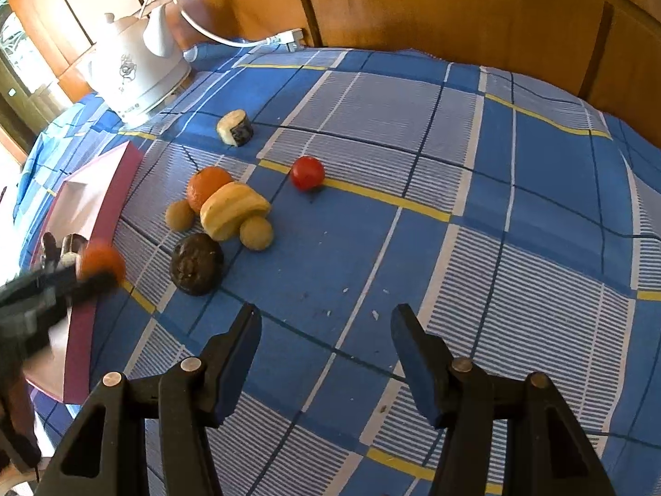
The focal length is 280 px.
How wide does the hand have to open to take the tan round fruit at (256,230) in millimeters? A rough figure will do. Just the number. 23
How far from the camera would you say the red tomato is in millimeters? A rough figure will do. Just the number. 200
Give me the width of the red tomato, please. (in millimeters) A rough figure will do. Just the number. 26
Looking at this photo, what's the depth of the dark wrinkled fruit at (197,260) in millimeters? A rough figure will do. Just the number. 178
